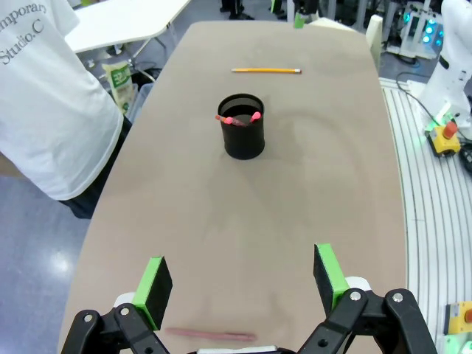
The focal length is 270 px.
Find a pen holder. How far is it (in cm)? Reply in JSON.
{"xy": [245, 143], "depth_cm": 47.7}
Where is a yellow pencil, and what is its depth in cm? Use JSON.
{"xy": [238, 69], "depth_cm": 66.1}
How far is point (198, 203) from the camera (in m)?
0.487
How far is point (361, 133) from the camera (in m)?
0.533
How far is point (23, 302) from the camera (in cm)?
128.0
